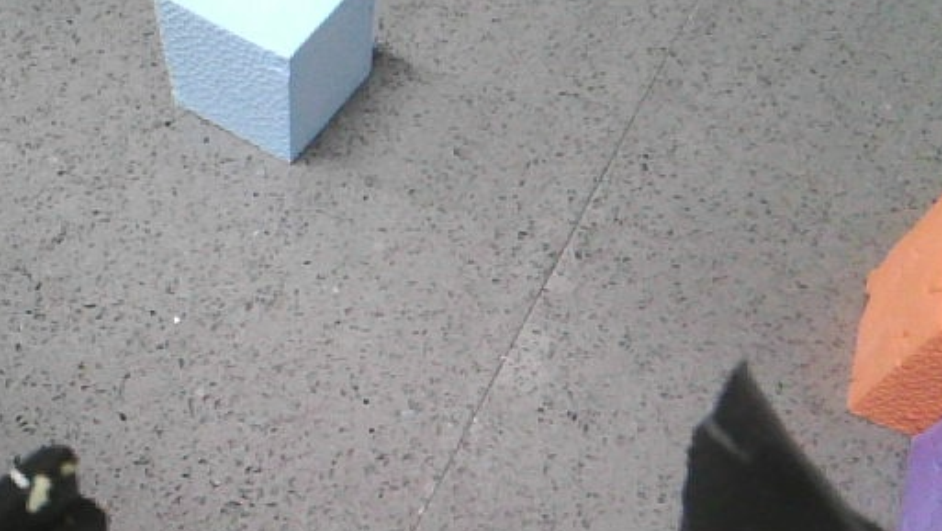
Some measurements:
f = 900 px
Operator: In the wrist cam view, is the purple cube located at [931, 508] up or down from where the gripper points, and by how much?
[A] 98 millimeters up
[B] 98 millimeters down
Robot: [B]
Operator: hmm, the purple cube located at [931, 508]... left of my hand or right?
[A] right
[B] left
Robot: [A]
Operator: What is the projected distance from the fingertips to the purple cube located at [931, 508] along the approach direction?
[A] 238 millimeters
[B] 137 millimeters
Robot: [B]
